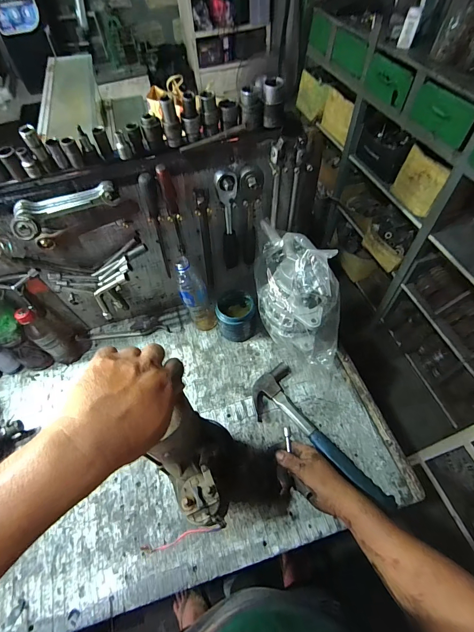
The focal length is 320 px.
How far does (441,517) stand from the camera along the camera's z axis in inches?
47.90

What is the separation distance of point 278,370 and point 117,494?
405 millimetres

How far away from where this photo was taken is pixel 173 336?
0.80 meters

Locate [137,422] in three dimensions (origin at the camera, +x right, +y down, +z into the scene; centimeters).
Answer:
(-8.9, 9.5, 28.3)

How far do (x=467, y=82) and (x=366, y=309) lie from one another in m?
1.03

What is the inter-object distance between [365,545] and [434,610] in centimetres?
10.1

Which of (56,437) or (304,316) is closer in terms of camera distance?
(56,437)

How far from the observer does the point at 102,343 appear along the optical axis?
2.640 feet

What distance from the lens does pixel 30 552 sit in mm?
561

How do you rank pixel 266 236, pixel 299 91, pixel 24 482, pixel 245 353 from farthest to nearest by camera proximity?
pixel 299 91
pixel 245 353
pixel 266 236
pixel 24 482

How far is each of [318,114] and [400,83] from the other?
63.4 centimetres

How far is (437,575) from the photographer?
390mm

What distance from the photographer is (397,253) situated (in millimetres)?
1440

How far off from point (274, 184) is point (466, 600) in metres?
0.65

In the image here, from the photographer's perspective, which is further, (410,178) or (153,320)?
(410,178)

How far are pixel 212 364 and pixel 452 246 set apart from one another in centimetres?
105.1

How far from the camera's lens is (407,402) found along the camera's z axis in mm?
1557

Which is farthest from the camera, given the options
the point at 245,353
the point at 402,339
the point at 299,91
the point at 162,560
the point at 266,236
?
the point at 299,91

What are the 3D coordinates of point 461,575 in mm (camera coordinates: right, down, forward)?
(273, 314, 383)

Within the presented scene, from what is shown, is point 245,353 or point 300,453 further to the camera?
point 245,353

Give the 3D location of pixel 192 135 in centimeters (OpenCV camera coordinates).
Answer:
(-7.1, -28.8, 50.4)

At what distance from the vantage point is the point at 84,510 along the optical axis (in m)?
0.60

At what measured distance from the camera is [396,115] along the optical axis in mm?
1189
